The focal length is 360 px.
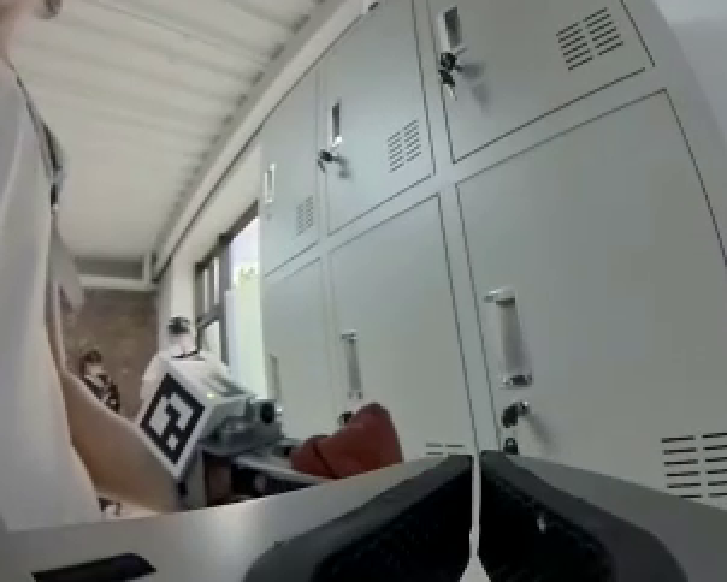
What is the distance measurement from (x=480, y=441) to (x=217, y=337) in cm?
403.2

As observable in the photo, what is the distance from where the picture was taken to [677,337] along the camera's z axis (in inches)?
8.65

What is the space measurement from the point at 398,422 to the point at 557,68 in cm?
48.2

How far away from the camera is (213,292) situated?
4.33 meters

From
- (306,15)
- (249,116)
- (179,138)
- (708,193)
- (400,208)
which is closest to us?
(708,193)

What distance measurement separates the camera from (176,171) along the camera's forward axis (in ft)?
10.14

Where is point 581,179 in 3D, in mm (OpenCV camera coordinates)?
(202, -108, 293)

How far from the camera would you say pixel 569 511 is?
0.06 metres

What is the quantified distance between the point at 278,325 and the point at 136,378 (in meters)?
5.43

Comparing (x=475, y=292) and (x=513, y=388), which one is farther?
(x=475, y=292)

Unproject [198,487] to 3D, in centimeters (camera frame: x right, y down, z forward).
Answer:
(-12.5, 13.9, 25.0)

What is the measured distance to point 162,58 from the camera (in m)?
1.84

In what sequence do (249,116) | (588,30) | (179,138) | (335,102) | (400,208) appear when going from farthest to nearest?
1. (179,138)
2. (249,116)
3. (335,102)
4. (400,208)
5. (588,30)

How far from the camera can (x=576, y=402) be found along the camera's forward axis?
0.29 meters

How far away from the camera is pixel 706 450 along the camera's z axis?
0.632ft

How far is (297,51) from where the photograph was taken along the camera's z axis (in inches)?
68.34

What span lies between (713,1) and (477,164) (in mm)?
753

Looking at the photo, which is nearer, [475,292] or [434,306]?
[475,292]

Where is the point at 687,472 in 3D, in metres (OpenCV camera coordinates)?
(0.252, 0.156, 0.203)

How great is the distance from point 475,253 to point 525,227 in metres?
0.07

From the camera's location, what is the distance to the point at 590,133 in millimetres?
285

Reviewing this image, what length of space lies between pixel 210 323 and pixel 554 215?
4.37m
